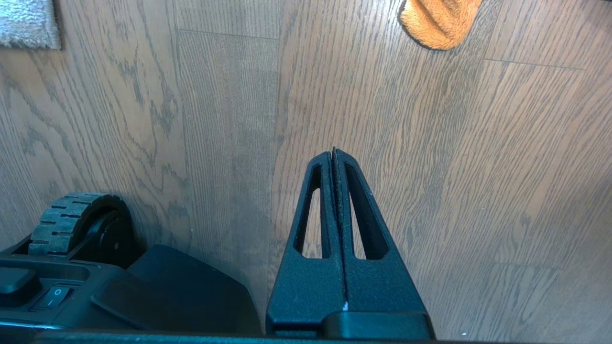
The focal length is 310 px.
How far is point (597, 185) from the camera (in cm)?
44.8
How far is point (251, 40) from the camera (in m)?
0.38
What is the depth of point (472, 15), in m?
0.32
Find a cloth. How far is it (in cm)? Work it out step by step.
Pixel: (436, 19)
Edge pixels: (403, 24), (472, 24)
Span in pixels = 472 − 403 = 69 px
Real span ≈ 7.1 cm
Depth = focal length × real span ÷ span in pixels = 310 × 7.1 ÷ 69 = 31.9 cm
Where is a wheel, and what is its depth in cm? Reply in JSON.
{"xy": [69, 218], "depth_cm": 39.1}
